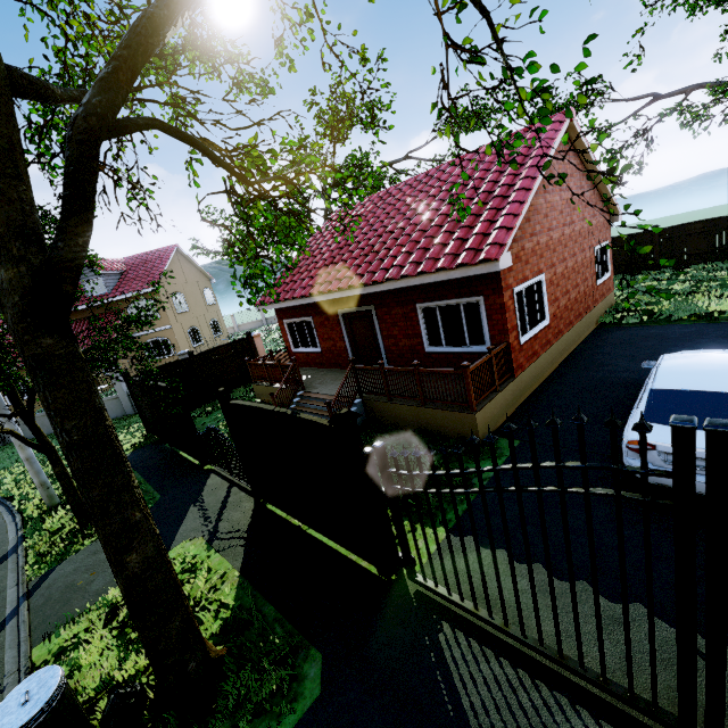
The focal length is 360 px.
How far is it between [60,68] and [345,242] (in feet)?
28.2

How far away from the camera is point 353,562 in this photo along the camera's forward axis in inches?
227

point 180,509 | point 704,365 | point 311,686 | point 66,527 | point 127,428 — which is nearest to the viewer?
point 311,686

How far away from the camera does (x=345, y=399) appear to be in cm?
1049

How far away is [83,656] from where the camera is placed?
521 centimetres

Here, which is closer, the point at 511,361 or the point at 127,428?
the point at 511,361

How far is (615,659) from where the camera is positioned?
3.68 meters

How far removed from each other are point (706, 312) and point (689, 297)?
1621mm

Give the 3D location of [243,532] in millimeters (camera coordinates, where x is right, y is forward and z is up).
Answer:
(-2352, 7133, -3310)

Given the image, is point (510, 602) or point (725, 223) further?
point (725, 223)

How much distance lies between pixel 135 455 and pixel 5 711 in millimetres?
10002

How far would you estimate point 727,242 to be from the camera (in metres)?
17.8

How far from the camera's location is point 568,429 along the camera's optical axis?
759 cm

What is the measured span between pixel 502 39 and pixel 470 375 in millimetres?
5341

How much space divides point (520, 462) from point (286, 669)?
5.02 meters

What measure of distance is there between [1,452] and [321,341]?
16.6 meters

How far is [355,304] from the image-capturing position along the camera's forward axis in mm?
11914

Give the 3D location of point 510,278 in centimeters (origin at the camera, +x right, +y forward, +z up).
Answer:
(346, 861, 203)

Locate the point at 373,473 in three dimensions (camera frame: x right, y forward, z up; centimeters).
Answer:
(13, 478, -144)

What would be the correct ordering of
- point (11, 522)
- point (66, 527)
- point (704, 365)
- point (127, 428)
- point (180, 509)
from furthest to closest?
point (127, 428) → point (11, 522) → point (66, 527) → point (180, 509) → point (704, 365)

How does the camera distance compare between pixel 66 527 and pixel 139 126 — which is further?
pixel 66 527

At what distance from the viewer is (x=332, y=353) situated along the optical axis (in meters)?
13.7

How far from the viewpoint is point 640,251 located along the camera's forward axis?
4.41m
